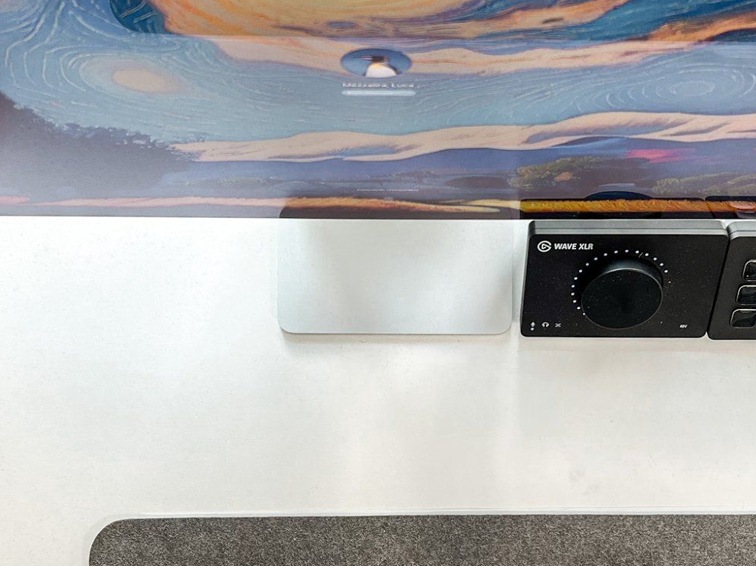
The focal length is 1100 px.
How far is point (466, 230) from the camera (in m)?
0.716
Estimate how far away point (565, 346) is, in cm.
72.8
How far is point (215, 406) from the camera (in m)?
0.724
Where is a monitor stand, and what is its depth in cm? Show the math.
Pixel: (398, 274)
Edges: (276, 277), (518, 274)
Size in pixels = √((518 - 276)² + (277 - 274)²) = 242 px
Real size ≈ 15.8 cm
Distance from the camera = focal length · real size / size in pixels = 1100 · 15.8 / 242 = 71.8 cm
